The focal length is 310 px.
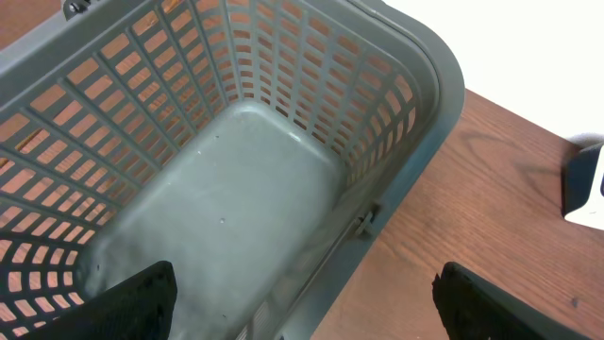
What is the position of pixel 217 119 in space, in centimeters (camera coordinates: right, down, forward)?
(-13.5, -8.0, 48.1)

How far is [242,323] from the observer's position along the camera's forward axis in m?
0.394

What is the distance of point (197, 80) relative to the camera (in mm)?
390

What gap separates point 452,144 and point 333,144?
233mm

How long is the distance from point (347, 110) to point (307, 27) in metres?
0.108

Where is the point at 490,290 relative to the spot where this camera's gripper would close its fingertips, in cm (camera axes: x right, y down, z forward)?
(4.6, -0.5, -2.2)

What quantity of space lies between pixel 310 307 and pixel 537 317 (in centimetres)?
13.9

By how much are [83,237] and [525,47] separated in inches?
26.72

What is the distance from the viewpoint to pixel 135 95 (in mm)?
320

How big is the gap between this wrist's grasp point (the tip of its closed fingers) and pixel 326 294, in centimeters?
10.1

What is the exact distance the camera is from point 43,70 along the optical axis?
23.7 centimetres

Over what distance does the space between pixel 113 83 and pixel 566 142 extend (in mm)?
712

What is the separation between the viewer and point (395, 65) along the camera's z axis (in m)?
0.265

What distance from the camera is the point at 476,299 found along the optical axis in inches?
2.89

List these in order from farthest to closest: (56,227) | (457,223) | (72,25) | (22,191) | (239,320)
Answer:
(457,223) → (239,320) → (56,227) → (22,191) → (72,25)

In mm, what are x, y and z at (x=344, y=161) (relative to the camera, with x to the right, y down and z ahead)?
(62, -13, 466)

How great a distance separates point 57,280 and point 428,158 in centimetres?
43.4

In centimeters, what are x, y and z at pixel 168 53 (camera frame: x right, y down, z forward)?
(-15.3, -13.2, 34.4)

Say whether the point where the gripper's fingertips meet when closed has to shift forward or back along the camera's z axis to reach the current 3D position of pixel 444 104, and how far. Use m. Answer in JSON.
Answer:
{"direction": "forward", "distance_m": 0.128}

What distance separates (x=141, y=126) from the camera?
13.85 inches

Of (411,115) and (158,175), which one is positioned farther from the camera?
(158,175)

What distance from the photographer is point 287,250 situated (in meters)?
0.429

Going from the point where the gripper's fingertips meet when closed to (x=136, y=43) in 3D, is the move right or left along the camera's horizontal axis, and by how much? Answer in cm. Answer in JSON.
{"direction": "left", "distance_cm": 15.5}

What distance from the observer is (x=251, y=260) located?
422 millimetres

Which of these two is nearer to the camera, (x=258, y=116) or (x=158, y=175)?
(x=158, y=175)

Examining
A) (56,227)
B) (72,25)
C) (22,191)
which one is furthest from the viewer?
(56,227)

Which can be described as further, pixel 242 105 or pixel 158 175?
pixel 242 105
